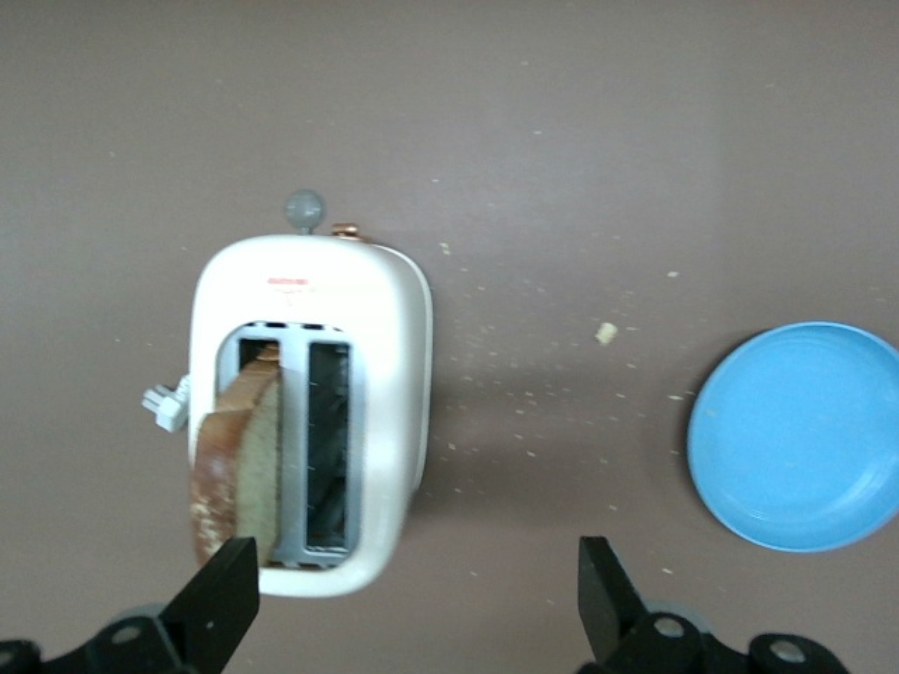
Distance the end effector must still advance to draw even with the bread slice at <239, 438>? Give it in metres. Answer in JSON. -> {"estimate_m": 0.091}
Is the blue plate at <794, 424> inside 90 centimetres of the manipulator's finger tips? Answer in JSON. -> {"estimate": true}
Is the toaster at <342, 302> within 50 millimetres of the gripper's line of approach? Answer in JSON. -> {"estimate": false}
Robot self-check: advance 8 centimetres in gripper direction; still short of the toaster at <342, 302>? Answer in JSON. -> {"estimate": true}
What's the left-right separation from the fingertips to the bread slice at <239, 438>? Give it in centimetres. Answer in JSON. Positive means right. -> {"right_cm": -9.0}
